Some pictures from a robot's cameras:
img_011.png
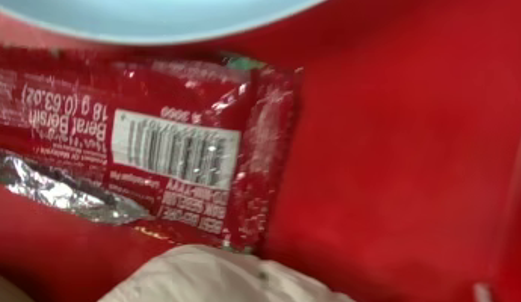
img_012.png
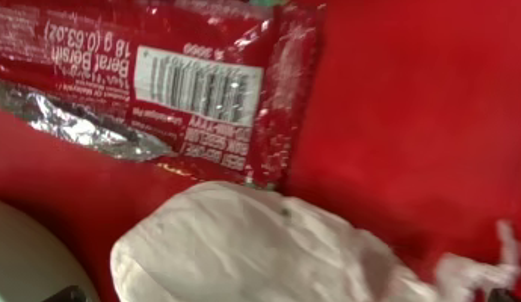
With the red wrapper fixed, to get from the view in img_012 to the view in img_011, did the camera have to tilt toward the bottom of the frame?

no

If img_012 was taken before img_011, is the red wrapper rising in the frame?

no

